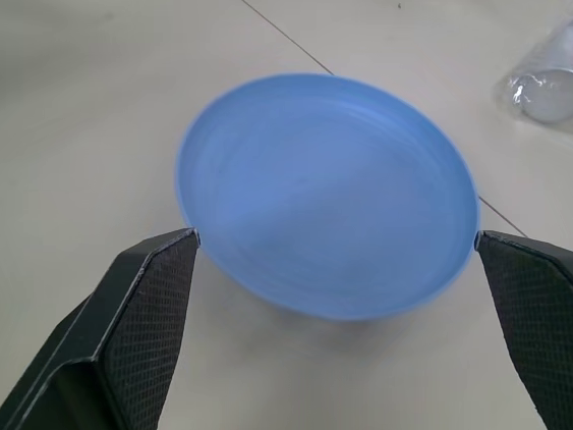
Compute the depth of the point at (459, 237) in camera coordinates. The point at (459, 237) sits 0.27 metres from the camera.
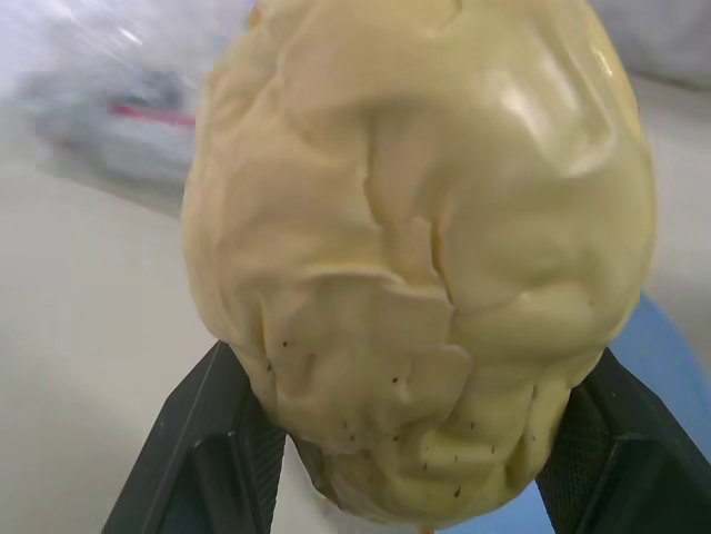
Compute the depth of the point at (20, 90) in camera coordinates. The point at (20, 90) sits 0.39 metres from the camera.
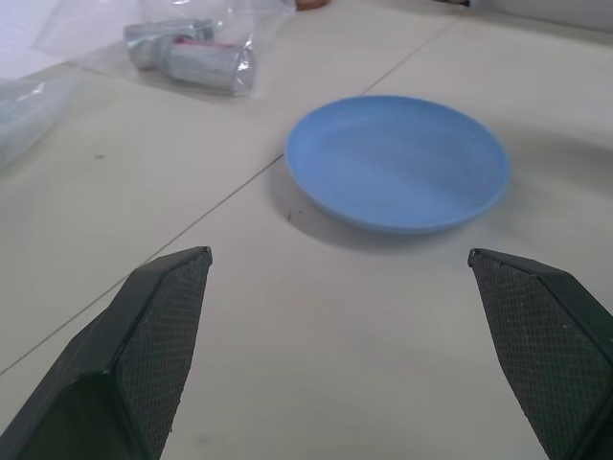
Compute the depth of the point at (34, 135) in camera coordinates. The point at (34, 135) sits 0.40 metres from the camera.
